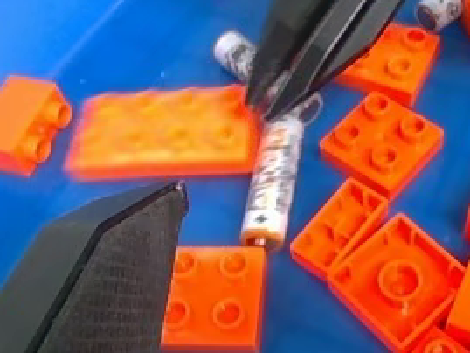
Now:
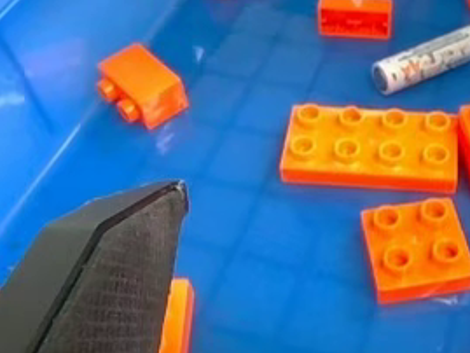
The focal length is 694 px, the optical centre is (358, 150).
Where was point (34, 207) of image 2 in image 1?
[106, 33]
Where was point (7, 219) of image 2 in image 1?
[83, 40]
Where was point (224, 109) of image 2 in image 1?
out of view
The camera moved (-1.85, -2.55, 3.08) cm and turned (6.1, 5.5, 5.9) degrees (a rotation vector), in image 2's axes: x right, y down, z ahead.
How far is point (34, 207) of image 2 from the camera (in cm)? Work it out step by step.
Same point in image 1: (106, 33)
Lens distortion: small
With the camera's turn undone = (106, 33) rotated by (-6.1, -5.5, -5.9) degrees = (23, 135)
Parallax in y = 135 − 207 = -72 px
Pixels from centre = 135 − 150 = -15 px
Depth = (focal length × move down − pixels from centre × move ahead) ÷ parallax = (694 × (-2.55) − (-15) × 3.08) ÷ (-72) = (-1769.7 − (-46.2)) ÷ (-72) = -1723.5 ÷ (-72) = 23.9 cm
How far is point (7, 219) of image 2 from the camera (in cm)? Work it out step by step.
Same point in image 1: (83, 40)
Lens distortion: small
With the camera's turn undone = (83, 40) rotated by (-6.1, -5.5, -5.9) degrees = (-1, 145)
Parallax in y = 145 − 219 = -74 px
Pixels from centre = 145 − 150 = -5 px
Depth = (focal length × move down − pixels from centre × move ahead) ÷ parallax = (694 × (-2.55) − (-5) × 3.08) ÷ (-74) = (-1769.7 − (-15.4)) ÷ (-74) = -1754.3 ÷ (-74) = 23.7 cm
